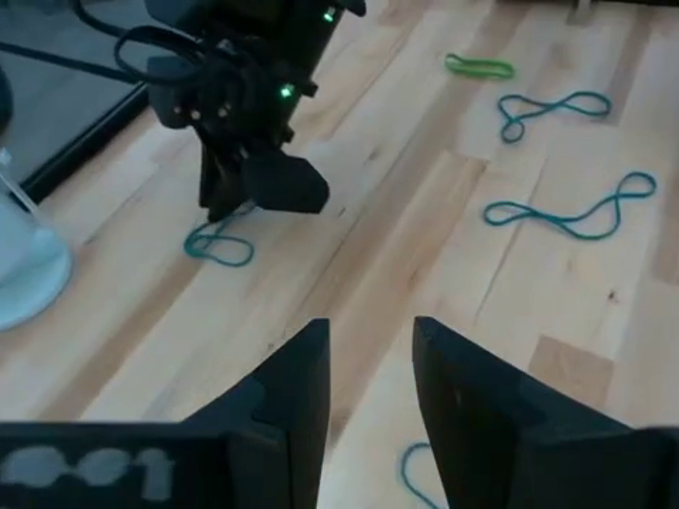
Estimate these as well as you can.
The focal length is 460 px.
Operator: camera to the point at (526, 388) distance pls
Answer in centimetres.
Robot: 7 centimetres
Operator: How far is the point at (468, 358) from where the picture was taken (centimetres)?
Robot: 8 centimetres
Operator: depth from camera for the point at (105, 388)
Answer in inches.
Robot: 13 inches
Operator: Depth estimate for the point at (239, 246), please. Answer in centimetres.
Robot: 40 centimetres
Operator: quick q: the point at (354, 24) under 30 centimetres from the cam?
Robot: No
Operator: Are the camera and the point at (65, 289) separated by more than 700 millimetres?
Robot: No
